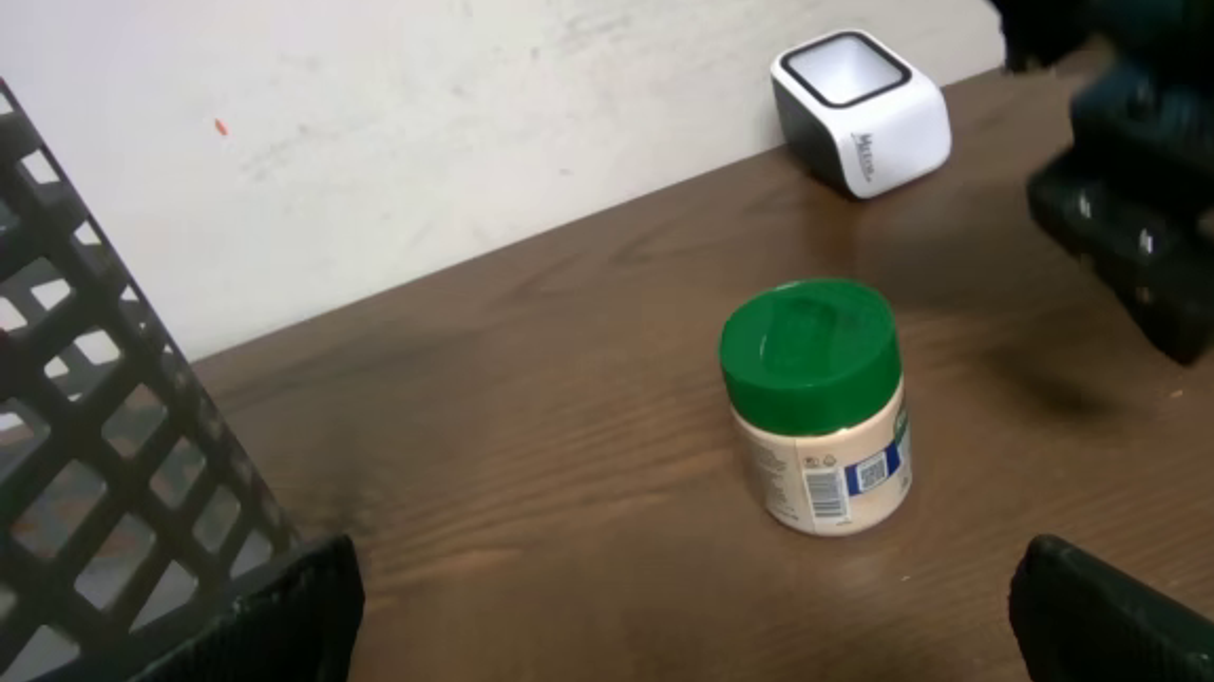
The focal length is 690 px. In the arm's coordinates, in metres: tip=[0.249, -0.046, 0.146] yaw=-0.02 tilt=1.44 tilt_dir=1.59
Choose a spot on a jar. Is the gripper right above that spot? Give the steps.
Jar: at (809, 351)
Where the gripper would land: below the image
Gap right in the image ≈ 0.028 m
Gap up in the image ≈ 0.141 m
Image right, in the arm's axes = (cos(yaw), sin(yaw)) = (cos(-0.02), sin(-0.02)) = (1.000, -0.020)
Image up, in the arm's axes = (-sin(yaw), cos(yaw)) = (0.020, 1.000)
Move = gap right * image right + gap up * image up = 0.028 * (1.000, -0.020) + 0.141 * (0.020, 1.000) = (0.031, 0.140) m
Target = tip + move = (0.249, -0.046) + (0.031, 0.140) = (0.280, 0.094) m
Distance to move = sqrt(0.031^2 + 0.140^2) = 0.143 m
Lined up (within 0.02 m)? 0.143 >= 0.02, so no
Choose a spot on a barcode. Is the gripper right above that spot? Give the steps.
Barcode: at (824, 480)
Where the gripper would land: below the image
Gap right in the image ≈ 0.024 m
Gap up in the image ≈ 0.120 m
Image right, in the arm's axes = (cos(yaw), sin(yaw)) = (cos(-0.02), sin(-0.02)) = (1.000, -0.020)
Image up, in the arm's axes = (-sin(yaw), cos(yaw)) = (0.020, 1.000)
Move = gap right * image right + gap up * image up = 0.024 * (1.000, -0.020) + 0.120 * (0.020, 1.000) = (0.026, 0.120) m
Target = tip + move = (0.249, -0.046) + (0.026, 0.120) = (0.275, 0.074) m
Distance to move = sqrt(0.026^2 + 0.120^2) = 0.123 m
Lined up (within 0.02 m)? 0.123 >= 0.02, so no
